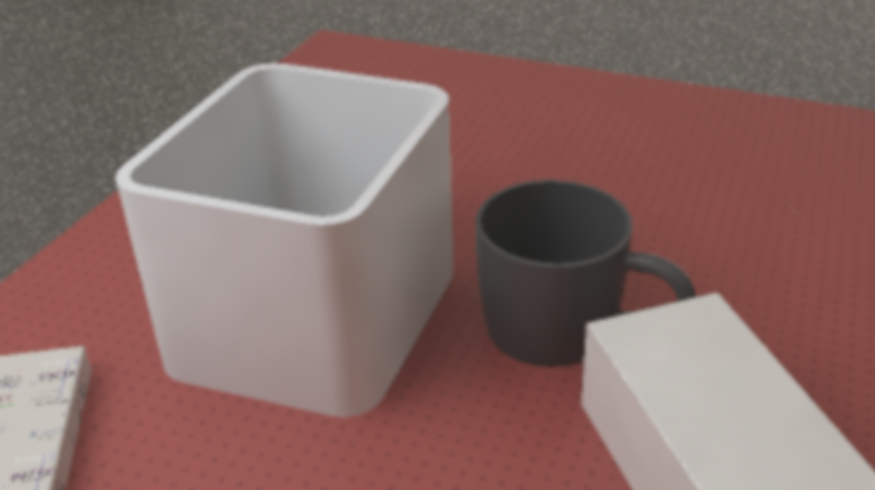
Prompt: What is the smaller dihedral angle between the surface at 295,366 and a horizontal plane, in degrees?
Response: 90

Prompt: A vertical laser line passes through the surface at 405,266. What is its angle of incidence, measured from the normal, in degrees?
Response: 90

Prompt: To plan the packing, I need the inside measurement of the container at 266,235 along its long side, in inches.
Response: 5.0

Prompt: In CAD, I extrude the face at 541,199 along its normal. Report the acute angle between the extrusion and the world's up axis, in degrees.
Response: 90

